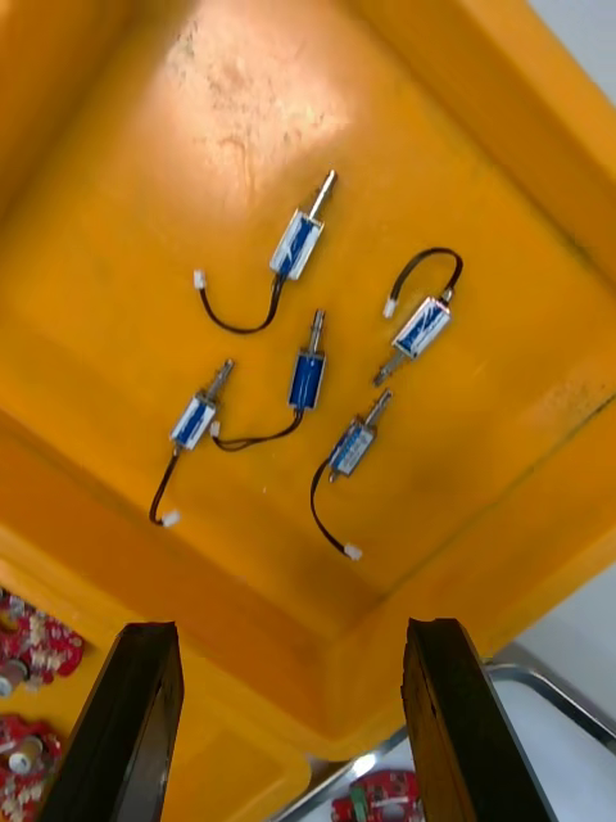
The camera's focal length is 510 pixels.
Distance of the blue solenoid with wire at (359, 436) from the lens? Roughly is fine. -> 26 cm.
